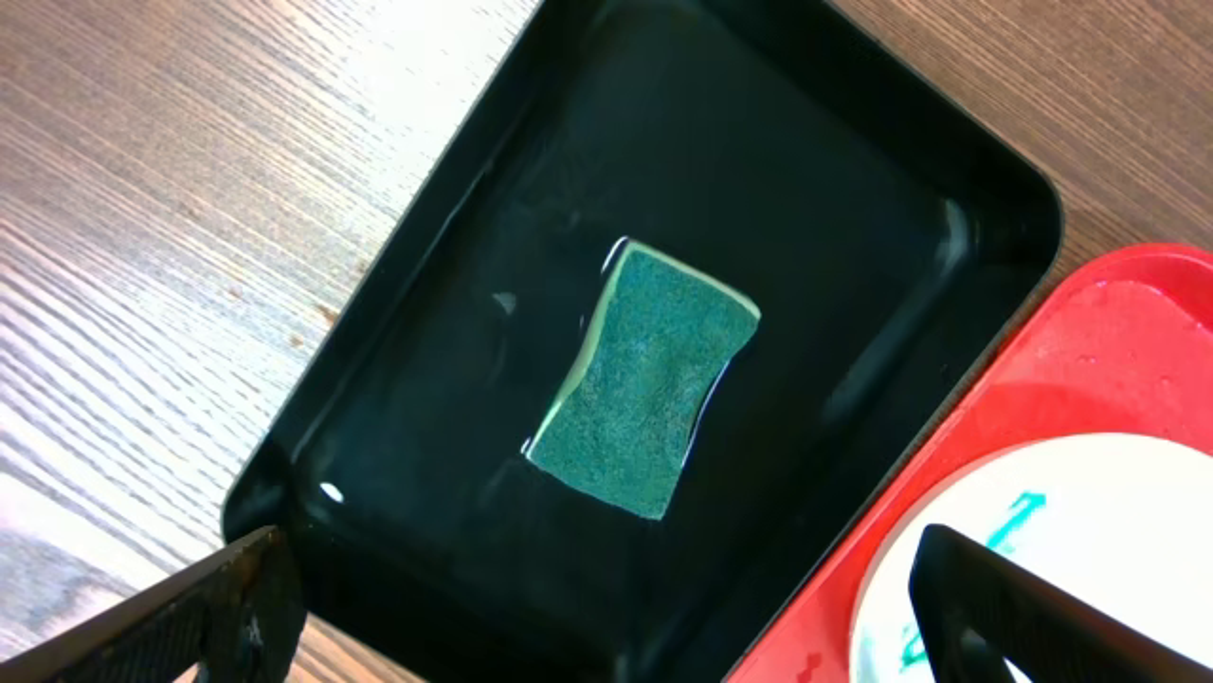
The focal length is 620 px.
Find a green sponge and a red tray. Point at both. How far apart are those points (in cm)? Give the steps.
Green sponge: at (671, 321), depth ≈ 21.6 cm
Red tray: at (1102, 369), depth ≈ 25.0 cm
Difference in the image plane ≈ 18.2 cm
Depth difference = 25.0 - 21.6 = 3.4 cm
Total distance = √(difference in the image plane² + depth difference²) = √(18.2² + 3.4²) = 18.5 cm
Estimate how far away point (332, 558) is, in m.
0.250
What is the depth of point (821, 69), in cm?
21.6
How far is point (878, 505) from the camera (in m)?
0.252
